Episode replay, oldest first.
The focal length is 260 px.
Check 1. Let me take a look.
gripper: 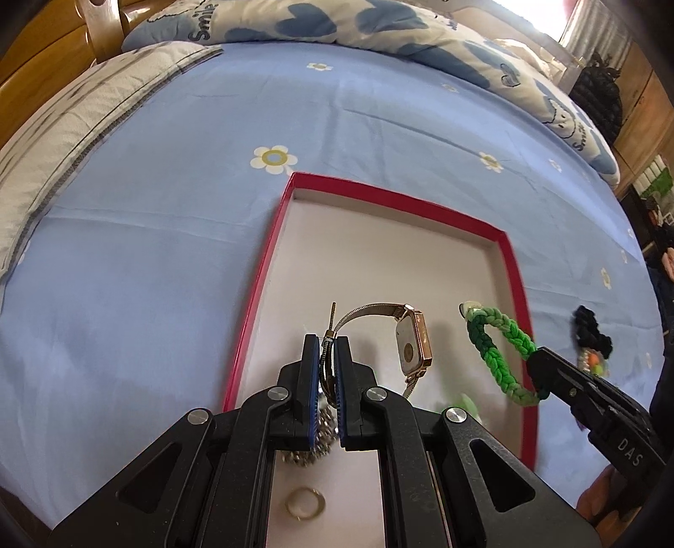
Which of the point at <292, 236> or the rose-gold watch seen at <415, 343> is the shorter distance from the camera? the rose-gold watch seen at <415, 343>
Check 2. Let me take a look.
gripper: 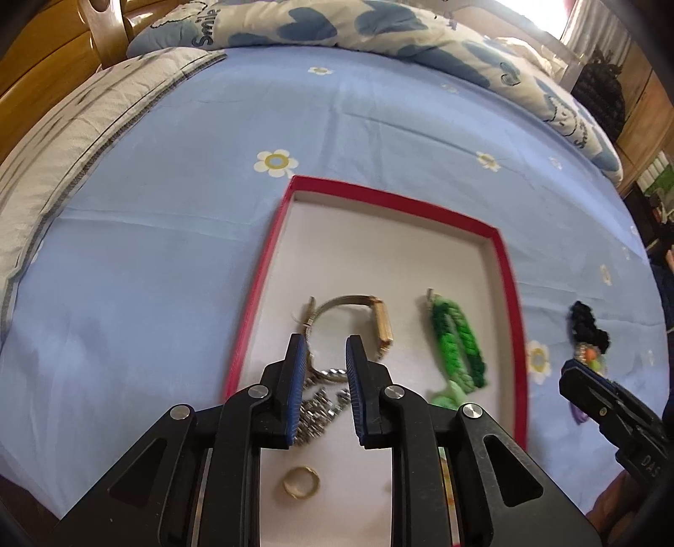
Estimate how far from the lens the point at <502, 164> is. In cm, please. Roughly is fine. 32 cm
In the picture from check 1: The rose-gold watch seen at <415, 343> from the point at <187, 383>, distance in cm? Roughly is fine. 13 cm
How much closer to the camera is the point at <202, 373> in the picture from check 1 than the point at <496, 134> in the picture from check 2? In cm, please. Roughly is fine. 24 cm
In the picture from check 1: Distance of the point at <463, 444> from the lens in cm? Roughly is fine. 5 cm
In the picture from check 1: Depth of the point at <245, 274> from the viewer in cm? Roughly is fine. 17 cm
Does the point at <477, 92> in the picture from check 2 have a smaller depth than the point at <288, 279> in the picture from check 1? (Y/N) N
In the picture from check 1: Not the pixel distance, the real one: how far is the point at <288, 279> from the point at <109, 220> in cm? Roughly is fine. 18 cm
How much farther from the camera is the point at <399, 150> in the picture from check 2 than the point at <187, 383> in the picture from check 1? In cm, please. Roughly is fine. 16 cm
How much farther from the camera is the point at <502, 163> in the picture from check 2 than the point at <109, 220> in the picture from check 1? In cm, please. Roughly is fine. 15 cm
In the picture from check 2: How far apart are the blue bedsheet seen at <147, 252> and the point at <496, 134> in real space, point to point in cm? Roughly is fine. 59 cm
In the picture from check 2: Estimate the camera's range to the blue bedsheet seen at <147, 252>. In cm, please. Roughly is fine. 19 cm
